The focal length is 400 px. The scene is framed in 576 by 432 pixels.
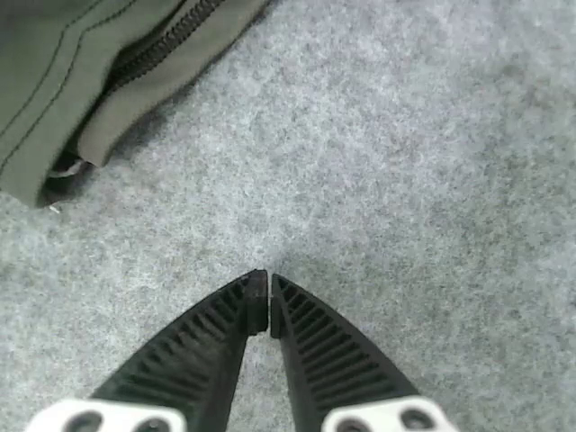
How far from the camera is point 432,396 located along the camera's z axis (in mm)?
132

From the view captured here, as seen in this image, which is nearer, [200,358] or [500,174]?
[200,358]

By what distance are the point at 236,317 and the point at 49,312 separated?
2.95 inches

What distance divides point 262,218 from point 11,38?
97 millimetres

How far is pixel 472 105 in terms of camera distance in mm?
139

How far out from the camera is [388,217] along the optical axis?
13.7 cm

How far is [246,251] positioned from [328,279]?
0.096 feet

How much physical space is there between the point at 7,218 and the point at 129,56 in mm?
69

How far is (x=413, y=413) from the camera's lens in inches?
2.84

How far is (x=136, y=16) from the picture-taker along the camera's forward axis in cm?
13.1

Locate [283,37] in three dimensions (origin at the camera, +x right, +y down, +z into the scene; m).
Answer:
(-0.005, -0.063, 0.142)

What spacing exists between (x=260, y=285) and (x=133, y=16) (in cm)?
9.5

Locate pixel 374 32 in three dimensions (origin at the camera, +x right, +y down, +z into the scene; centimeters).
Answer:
(2.7, -6.4, 14.2)

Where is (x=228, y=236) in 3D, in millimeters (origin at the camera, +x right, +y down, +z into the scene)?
(-23, 7, 137)

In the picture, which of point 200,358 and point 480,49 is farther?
point 480,49

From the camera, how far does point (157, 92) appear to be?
132 millimetres

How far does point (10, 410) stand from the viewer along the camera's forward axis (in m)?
0.133

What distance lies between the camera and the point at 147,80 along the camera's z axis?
0.437 feet

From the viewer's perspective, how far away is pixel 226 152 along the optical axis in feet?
0.456

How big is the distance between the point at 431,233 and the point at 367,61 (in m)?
0.063
